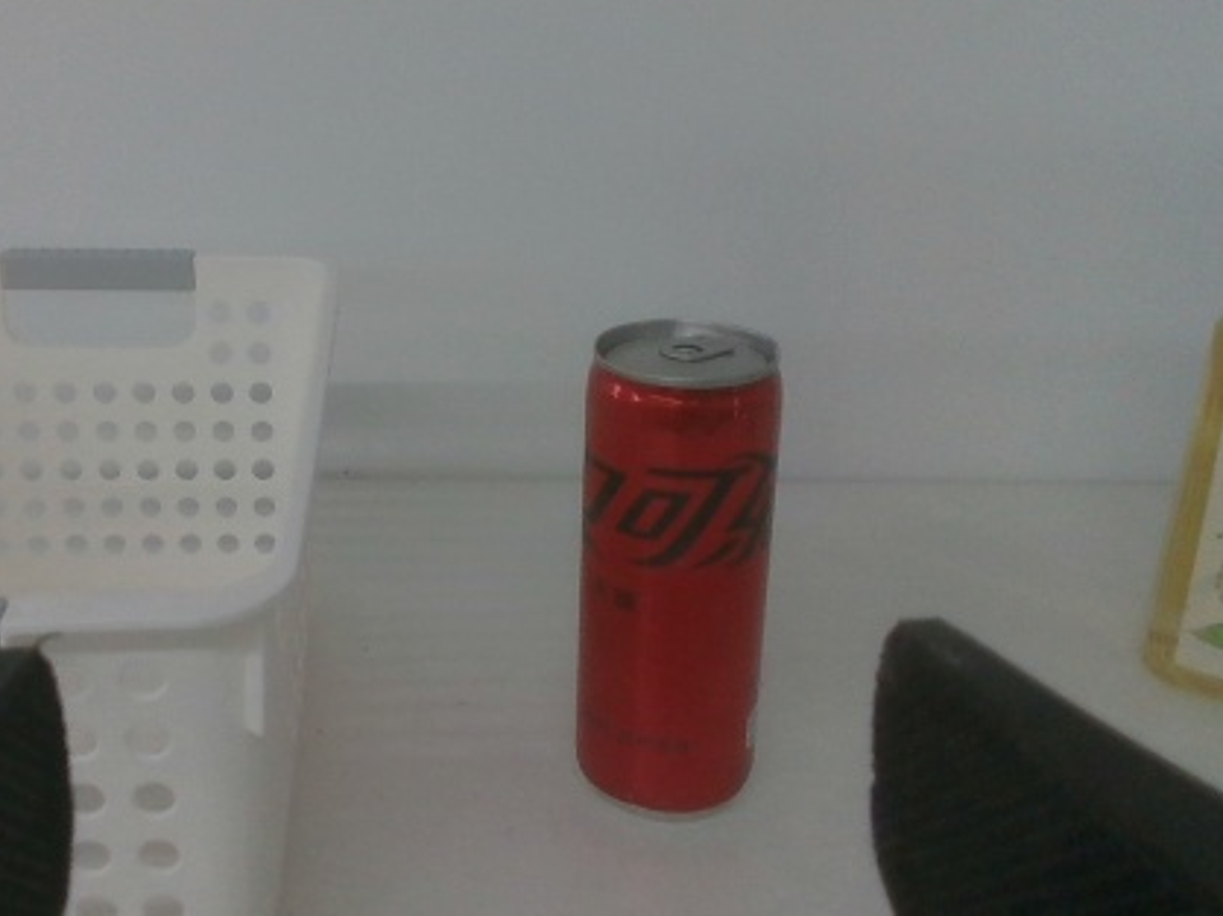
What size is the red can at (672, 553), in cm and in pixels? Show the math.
Real size: about 14.9 cm
Edges: (656, 808), (688, 323)
Apparent size = sqrt((688 - 656)^2 + (808 - 323)^2) = 486 px
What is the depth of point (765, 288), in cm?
61.3
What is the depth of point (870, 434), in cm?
64.4
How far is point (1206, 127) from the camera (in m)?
0.581
